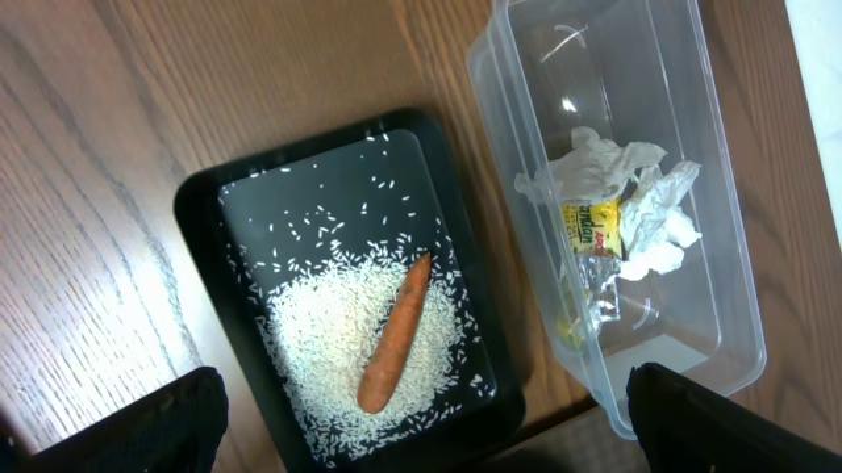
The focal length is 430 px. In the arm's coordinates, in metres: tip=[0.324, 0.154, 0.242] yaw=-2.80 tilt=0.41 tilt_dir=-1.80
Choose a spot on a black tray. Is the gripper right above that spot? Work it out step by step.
Black tray: pixel (258, 191)
Where the gripper would land: (350, 244)
Offset right in the image: about -0.068 m
Offset up in the image: about 0.042 m
Image right, in the arm's axes = (cos(yaw), sin(yaw)) = (cos(-2.80), sin(-2.80)) = (-0.942, -0.335)
Image up, in the arm's axes = (-sin(yaw), cos(yaw)) = (0.335, -0.942)
Move = offset right * image right + offset up * image up = -0.068 * (-0.942, -0.335) + 0.042 * (0.335, -0.942) = (0.078, -0.017) m
Target = tip + move = (0.324, 0.154) + (0.078, -0.017) = (0.402, 0.137) m
Length of the move = sqrt(0.078^2 + (-0.017)^2) = 0.080 m
Lined up (within 0.02 m)? 0.080 >= 0.02, so no
